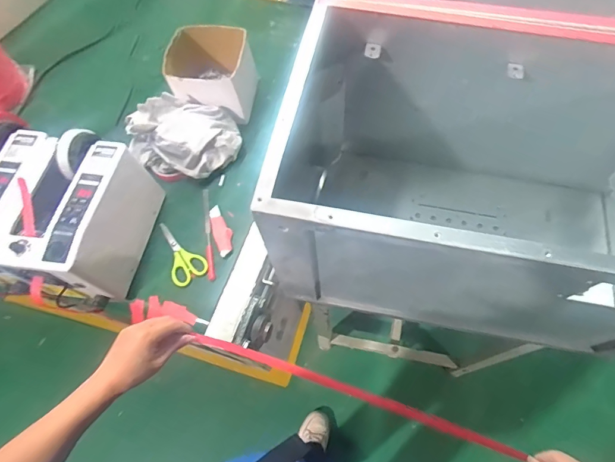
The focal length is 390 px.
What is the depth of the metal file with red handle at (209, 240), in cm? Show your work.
Edge pixels: (204, 188), (211, 281)
Physical span ≈ 16.2 cm
Span in the image = √((211 - 204)² + (281 - 188)²) = 93 px
Distance from the camera = focal length · physical span / span in the image = 390 · 16.2 / 93 = 67.9 cm
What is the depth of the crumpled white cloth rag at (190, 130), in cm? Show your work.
Edge pixels: (126, 133), (240, 133)
Physical span ≈ 21.1 cm
Span in the image = 240 - 126 = 114 px
Distance from the camera = focal length · physical span / span in the image = 390 · 21.1 / 114 = 72.2 cm
